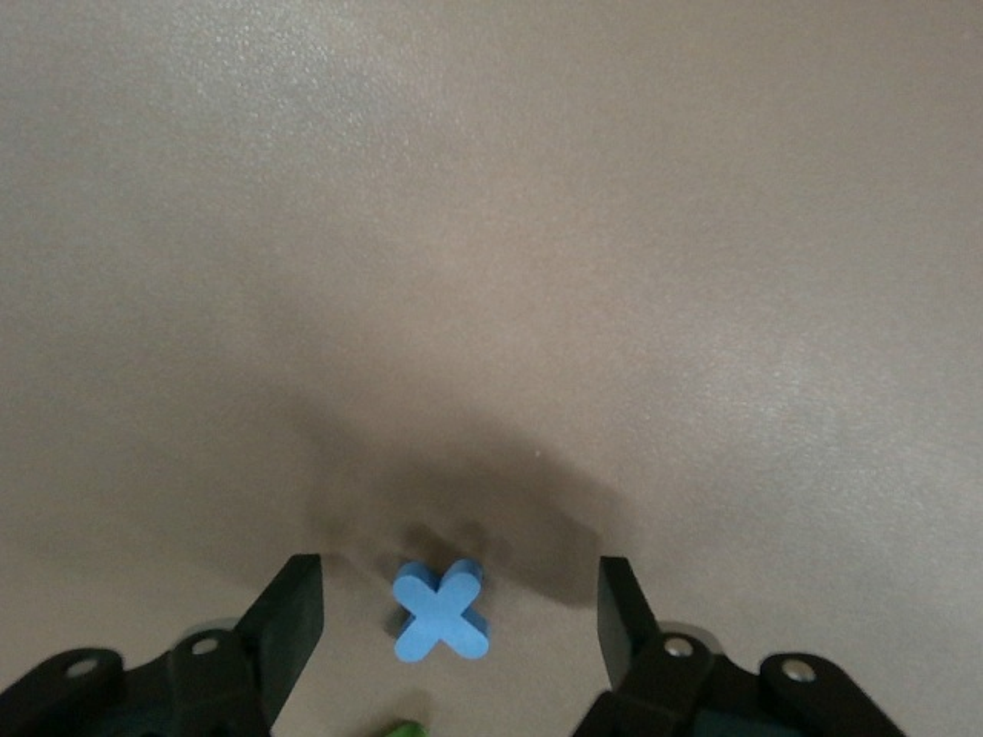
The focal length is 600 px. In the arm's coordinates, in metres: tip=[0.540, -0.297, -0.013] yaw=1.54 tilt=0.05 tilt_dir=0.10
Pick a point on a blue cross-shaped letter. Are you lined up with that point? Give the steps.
Blue cross-shaped letter: pixel (438, 602)
Spot straight below the gripper: (459, 600)
Offset right in the image ~ -0.004 m
Offset up in the image ~ 0.007 m
Image right, in the arm's axes = (cos(yaw), sin(yaw)) = (cos(1.54), sin(1.54)) = (0.031, 1.000)
Image up, in the arm's axes = (-sin(yaw), cos(yaw)) = (-1.000, 0.031)
Move = offset right * image right + offset up * image up = -0.004 * (0.031, 1.000) + 0.007 * (-1.000, 0.031) = (-0.007, -0.004) m
Goal = tip + move = (0.540, -0.297) + (-0.007, -0.004) = (0.533, -0.301) m
Distance to move = sqrt((-0.007)**2 + (-0.004)**2) = 0.008 m
Lined up (within 0.02 m)? 0.008 < 0.02, so yes
